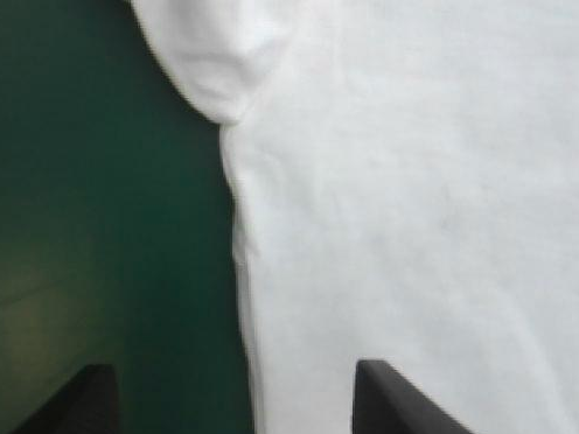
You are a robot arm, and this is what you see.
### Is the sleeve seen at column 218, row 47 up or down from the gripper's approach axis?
up

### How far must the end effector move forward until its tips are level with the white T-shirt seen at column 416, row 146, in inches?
2.2

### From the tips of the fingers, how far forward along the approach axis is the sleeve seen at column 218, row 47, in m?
0.064

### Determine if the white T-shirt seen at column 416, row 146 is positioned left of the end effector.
no

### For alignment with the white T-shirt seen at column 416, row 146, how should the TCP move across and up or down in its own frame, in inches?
right by 1.9 / up by 1.7

